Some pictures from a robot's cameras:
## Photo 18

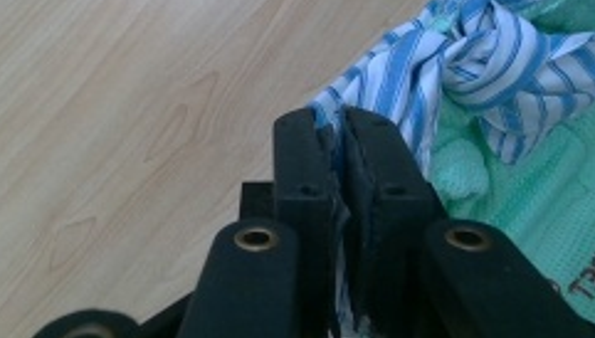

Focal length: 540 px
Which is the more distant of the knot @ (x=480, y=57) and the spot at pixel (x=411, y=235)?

knot @ (x=480, y=57)

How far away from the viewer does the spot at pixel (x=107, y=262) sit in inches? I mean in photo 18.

10.0

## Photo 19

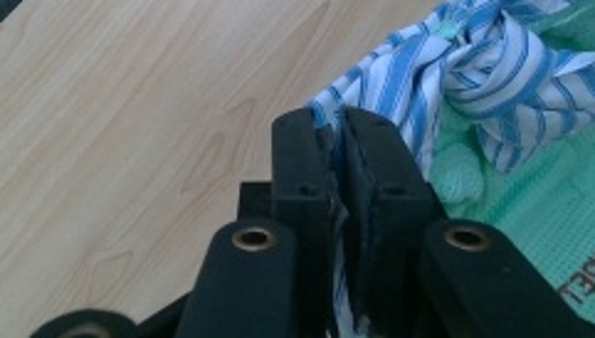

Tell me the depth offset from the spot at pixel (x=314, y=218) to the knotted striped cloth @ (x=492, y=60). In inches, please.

1.0

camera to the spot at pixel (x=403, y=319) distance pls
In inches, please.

3.2

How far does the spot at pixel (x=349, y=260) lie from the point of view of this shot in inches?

3.5

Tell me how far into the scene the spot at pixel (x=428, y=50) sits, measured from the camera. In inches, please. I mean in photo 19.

3.8

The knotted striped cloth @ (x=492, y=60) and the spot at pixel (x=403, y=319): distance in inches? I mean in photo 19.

2.1

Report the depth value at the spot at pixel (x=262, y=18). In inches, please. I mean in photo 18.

11.7

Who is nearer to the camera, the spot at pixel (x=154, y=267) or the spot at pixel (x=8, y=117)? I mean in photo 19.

spot at pixel (x=154, y=267)

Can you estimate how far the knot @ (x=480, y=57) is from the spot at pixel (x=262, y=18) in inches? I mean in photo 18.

8.3

